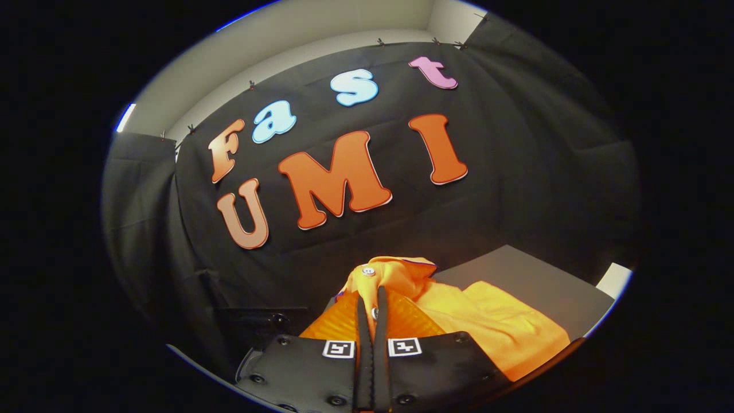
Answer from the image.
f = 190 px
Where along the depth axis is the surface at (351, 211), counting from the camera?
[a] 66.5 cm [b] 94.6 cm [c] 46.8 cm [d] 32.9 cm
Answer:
[a]
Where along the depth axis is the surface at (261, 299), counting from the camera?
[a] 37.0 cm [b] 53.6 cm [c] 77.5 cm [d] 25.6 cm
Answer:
[c]
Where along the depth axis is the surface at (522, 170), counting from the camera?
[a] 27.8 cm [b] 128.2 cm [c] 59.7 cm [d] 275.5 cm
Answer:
[c]
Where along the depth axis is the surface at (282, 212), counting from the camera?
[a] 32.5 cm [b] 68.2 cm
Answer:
[b]
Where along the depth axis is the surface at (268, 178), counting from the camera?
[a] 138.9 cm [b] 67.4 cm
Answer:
[b]
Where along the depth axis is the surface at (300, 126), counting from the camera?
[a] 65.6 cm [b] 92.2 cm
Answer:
[a]
